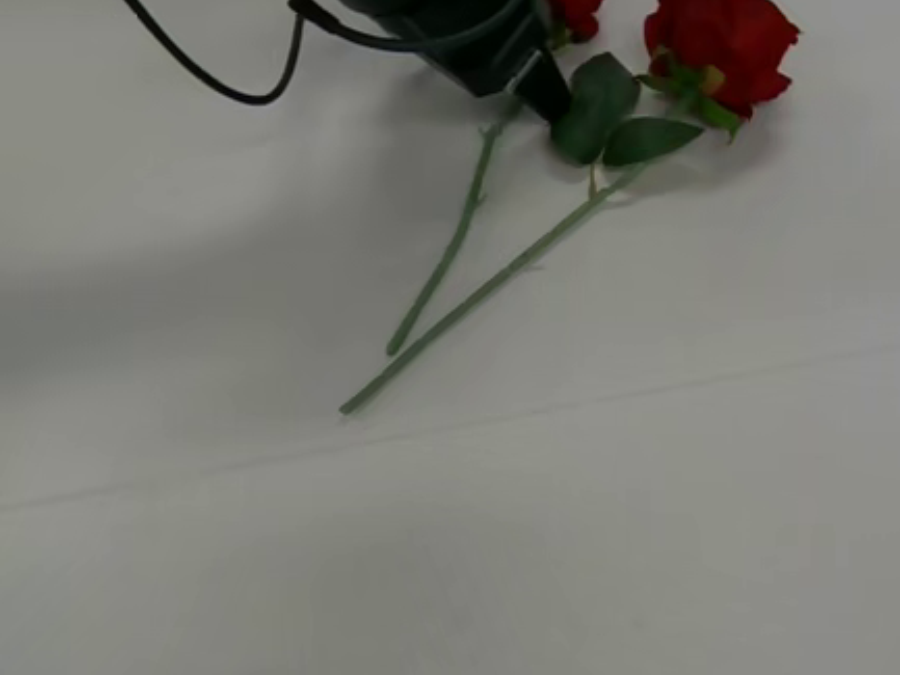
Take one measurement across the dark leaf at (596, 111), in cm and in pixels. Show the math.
Real span ≈ 3.4 cm
Opposite edges: (572, 94), (616, 125)
Span in pixels = √((616 − 572)² + (125 − 94)²) = 54 px
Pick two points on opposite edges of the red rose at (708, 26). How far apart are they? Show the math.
Real span ≈ 7.9 cm
Opposite edges: (659, 2), (780, 62)
Span in pixels = √((780 − 659)² + (62 − 2)²) = 135 px
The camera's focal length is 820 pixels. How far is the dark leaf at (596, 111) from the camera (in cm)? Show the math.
Distance = focal length × real span / span in pixels = 820 × 3.4 / 54 = 51.6 cm
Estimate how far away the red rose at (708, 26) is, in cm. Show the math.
Distance = focal length × real span / span in pixels = 820 × 7.9 / 135 = 48.0 cm
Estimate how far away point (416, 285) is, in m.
0.474
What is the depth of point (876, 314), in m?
0.432
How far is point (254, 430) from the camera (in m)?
0.445
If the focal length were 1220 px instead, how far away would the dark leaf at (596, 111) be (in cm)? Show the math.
Distance = focal length × real span / span in pixels = 1220 × 3.4 / 54 = 76.8 cm
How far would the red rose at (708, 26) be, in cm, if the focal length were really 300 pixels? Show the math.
Distance = focal length × real span / span in pixels = 300 × 7.9 / 135 = 17.6 cm
